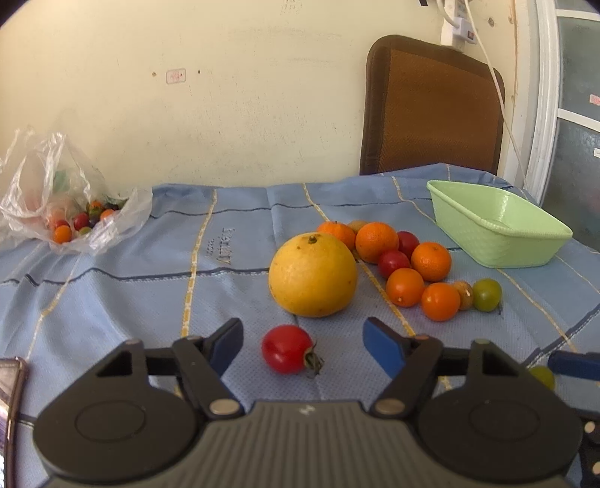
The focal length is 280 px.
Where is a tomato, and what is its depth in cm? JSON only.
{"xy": [287, 349], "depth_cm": 14.4}
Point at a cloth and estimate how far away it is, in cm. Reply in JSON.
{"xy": [131, 300], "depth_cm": 20.1}
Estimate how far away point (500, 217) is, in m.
0.367
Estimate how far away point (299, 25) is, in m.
0.341
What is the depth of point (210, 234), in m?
0.314
